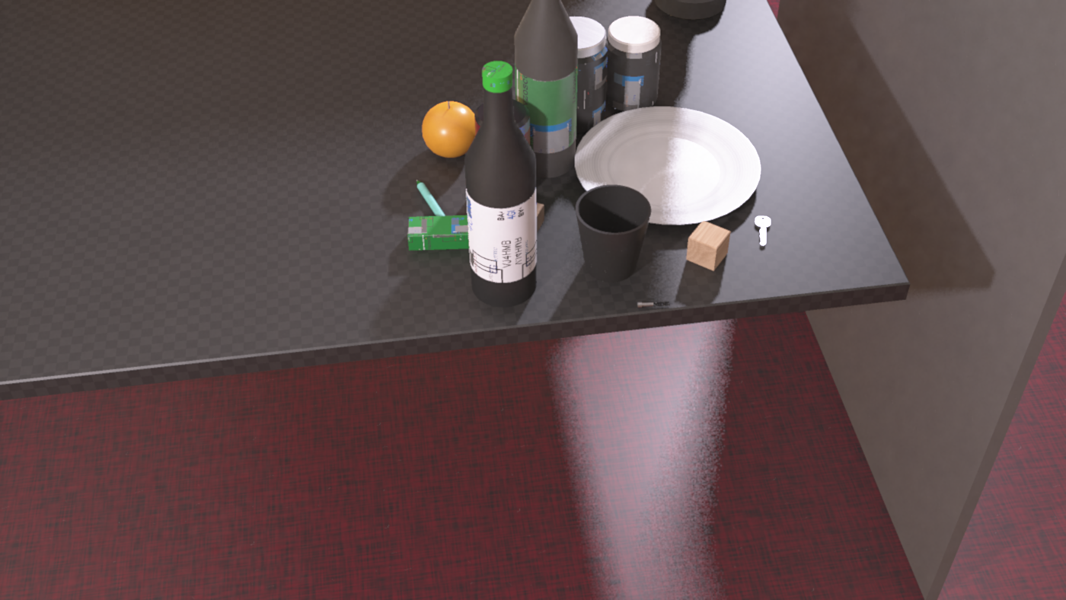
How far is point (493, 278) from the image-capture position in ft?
4.65

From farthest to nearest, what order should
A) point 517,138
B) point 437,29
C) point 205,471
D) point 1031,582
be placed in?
point 205,471 > point 1031,582 > point 437,29 > point 517,138

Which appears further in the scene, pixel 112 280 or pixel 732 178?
pixel 732 178

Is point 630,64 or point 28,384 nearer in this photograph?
point 28,384

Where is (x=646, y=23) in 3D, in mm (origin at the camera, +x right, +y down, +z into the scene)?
(149, -362, 1658)

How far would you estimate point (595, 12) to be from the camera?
1878 millimetres

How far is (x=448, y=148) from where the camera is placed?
160.3cm

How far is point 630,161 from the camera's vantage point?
1627mm

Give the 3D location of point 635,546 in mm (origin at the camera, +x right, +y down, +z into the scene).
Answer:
(168, 404, 2075)

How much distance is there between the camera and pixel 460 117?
1598 millimetres

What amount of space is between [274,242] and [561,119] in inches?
14.97

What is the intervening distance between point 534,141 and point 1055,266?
639mm

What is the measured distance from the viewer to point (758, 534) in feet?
6.86

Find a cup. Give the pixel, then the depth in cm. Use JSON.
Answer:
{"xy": [612, 217], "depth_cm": 149.0}

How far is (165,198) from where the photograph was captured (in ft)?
5.21

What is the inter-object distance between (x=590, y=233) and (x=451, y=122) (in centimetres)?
28.4

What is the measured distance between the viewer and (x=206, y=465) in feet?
7.21

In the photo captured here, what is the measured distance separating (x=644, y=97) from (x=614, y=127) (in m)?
0.07

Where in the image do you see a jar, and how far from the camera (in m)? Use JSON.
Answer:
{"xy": [633, 63], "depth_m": 1.643}
